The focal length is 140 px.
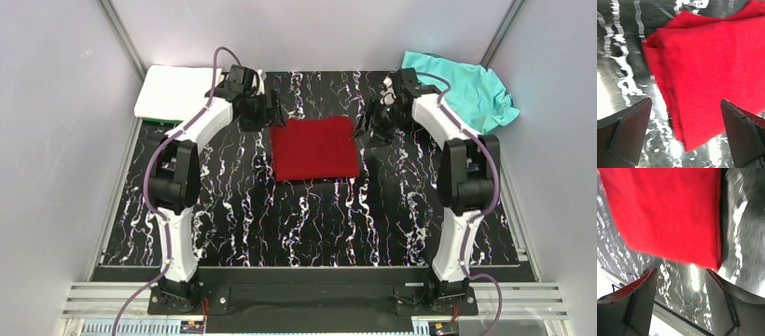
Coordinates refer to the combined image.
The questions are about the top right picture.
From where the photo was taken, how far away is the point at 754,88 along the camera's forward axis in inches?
10.40

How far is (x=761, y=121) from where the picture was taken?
85 mm

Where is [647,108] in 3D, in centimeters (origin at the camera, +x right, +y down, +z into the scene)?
(-3.3, 2.4, 13.6)

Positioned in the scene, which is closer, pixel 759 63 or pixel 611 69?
pixel 611 69

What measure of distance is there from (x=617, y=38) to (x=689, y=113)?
150mm

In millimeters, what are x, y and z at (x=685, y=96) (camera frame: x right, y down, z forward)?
(7, 19, 208)

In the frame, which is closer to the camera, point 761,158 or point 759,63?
point 761,158

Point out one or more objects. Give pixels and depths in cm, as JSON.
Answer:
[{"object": "red shirt", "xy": [722, 63], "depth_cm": 21.9}]

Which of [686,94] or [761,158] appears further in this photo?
[686,94]

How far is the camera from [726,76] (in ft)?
0.75

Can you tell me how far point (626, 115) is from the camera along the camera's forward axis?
9.7cm

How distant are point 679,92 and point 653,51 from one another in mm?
69

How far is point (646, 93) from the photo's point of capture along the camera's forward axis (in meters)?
0.22

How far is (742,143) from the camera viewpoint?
0.09m

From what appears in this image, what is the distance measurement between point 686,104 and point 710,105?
45 millimetres

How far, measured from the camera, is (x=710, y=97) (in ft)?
0.75

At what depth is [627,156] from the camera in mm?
95

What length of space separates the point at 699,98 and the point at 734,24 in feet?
0.43
